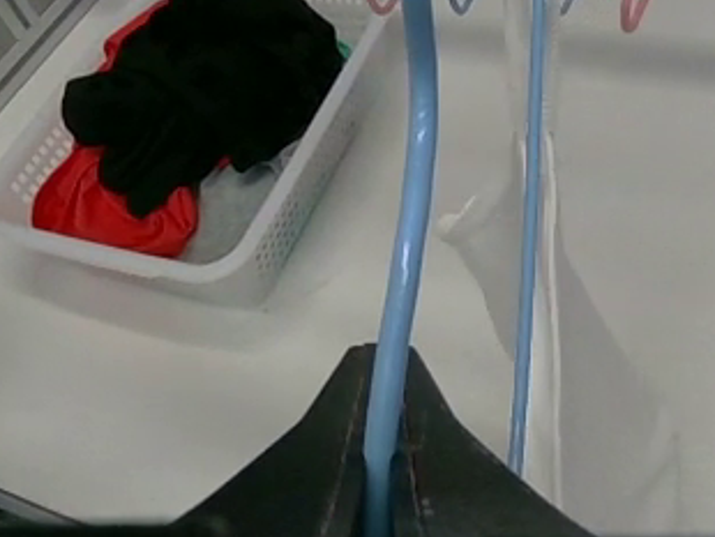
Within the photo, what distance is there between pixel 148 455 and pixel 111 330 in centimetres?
12.8

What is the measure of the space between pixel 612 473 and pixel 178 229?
357mm

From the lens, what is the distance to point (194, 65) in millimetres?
665

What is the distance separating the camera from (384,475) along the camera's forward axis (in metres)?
0.093

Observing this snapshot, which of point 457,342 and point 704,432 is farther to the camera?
point 457,342

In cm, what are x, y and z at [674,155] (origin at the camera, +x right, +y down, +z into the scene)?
(25.6, -9.1, 71.5)

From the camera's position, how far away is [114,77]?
0.679 m

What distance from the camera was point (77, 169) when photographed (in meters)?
0.719

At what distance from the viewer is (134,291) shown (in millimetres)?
769

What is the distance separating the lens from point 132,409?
697mm

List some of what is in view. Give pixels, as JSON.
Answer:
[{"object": "hanger", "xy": [414, 104]}]

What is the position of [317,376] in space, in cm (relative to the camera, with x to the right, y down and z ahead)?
(-3.0, 8.1, 67.5)

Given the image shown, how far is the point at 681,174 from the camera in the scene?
2.309 ft

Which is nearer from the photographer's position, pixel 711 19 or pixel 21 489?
pixel 21 489

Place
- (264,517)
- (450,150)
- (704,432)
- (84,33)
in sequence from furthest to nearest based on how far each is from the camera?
(84,33)
(450,150)
(704,432)
(264,517)

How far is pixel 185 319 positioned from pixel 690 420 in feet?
1.294

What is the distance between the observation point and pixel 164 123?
0.661 meters

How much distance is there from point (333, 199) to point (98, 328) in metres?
0.225
